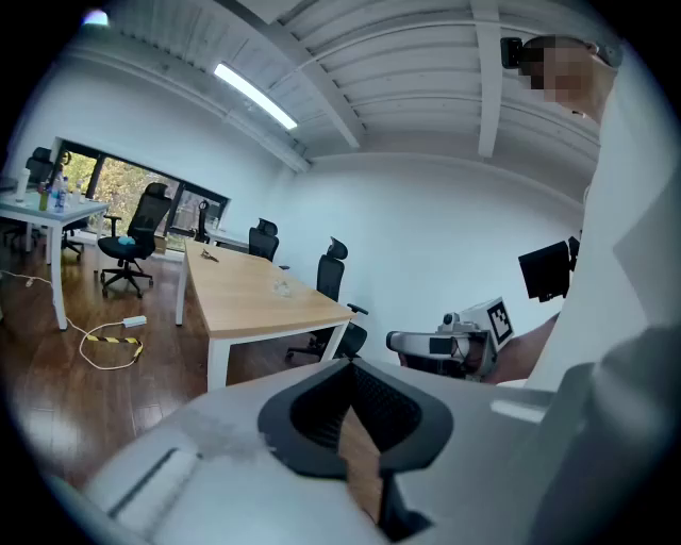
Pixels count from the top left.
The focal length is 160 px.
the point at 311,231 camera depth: 2.319 metres
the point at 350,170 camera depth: 2.102 metres
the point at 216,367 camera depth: 0.352 metres
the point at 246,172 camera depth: 2.428 metres
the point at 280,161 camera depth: 2.783 metres
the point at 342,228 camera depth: 2.058 metres
